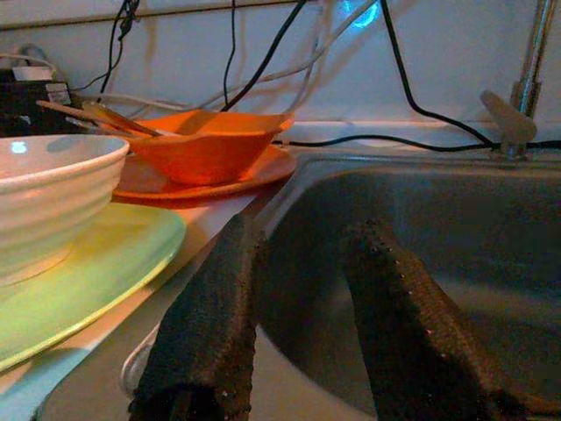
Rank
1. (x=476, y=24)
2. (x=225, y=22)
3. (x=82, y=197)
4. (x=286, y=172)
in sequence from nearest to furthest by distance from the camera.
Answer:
(x=82, y=197)
(x=286, y=172)
(x=476, y=24)
(x=225, y=22)

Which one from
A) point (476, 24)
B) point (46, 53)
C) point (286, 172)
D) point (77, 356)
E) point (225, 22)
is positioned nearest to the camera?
point (77, 356)

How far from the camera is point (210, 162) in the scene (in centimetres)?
33.7

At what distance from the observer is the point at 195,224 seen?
272 mm

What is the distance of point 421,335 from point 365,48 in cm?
48.4

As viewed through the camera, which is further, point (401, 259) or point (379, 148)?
point (379, 148)

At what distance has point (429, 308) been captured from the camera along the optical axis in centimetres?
6.4

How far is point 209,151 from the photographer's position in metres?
0.323

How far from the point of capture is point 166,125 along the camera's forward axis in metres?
0.438

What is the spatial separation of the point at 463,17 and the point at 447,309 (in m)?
0.471

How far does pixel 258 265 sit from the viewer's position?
81 millimetres

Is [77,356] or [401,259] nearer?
[401,259]

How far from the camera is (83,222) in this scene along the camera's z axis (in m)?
0.204

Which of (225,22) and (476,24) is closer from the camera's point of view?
(476,24)

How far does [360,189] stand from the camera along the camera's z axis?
0.423 meters

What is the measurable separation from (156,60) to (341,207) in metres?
0.391

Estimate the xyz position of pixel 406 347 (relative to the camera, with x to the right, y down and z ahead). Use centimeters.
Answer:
(2.4, 2.7, 6.5)

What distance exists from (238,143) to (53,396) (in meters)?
0.239

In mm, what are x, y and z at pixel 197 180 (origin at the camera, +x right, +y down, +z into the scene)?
(-83, -24, 356)

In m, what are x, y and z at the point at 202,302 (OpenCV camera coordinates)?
(-0.014, 0.018, 0.066)

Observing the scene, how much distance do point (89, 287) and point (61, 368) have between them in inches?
1.97

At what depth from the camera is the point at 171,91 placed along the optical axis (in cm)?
57.5

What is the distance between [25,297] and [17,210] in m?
0.047
